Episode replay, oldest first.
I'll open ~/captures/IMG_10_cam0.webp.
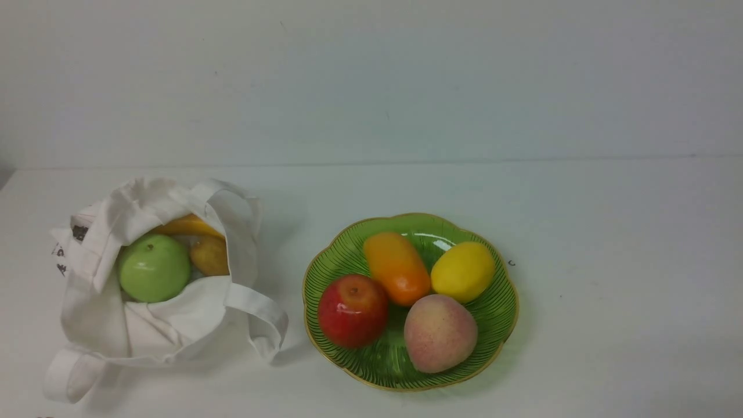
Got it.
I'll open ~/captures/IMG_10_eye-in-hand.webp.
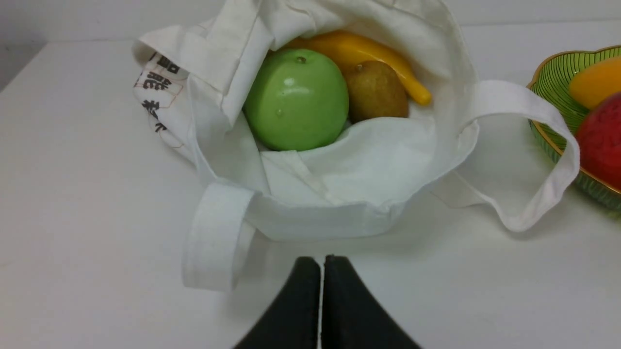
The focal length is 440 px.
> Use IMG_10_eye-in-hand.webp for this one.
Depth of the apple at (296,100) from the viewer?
~30.6 centimetres
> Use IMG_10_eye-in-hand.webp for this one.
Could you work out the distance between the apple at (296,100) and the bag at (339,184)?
~6.9 centimetres
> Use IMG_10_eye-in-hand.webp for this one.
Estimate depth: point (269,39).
~29.1 centimetres
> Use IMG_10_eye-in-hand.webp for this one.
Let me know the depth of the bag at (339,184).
~32.3 centimetres
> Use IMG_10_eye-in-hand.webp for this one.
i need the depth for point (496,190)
~33.1 centimetres
